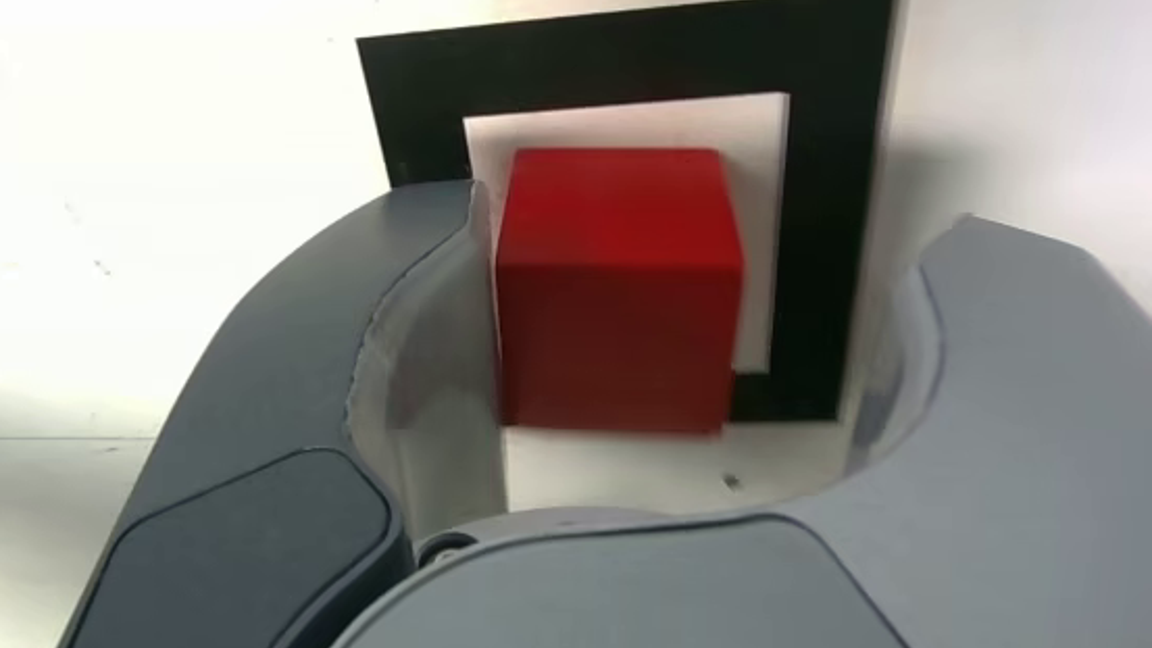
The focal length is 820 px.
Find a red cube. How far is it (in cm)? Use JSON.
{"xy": [617, 261], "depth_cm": 13.2}
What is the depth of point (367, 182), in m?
0.174
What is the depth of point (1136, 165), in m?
0.151
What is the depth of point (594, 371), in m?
0.142
